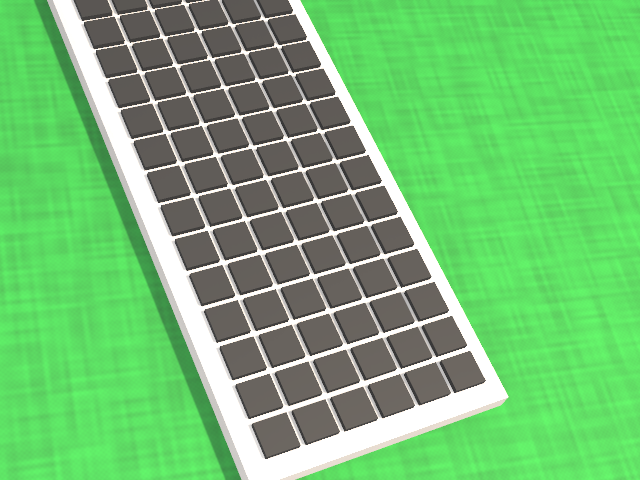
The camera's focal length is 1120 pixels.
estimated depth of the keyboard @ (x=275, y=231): 531 mm
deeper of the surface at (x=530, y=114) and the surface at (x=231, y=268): the surface at (x=530, y=114)
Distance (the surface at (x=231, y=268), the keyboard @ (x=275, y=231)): 30 mm
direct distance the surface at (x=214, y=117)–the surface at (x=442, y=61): 150 mm
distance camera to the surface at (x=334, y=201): 548 mm
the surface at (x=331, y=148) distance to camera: 567 mm
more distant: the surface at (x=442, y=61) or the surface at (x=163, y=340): the surface at (x=442, y=61)
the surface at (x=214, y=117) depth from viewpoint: 557 mm
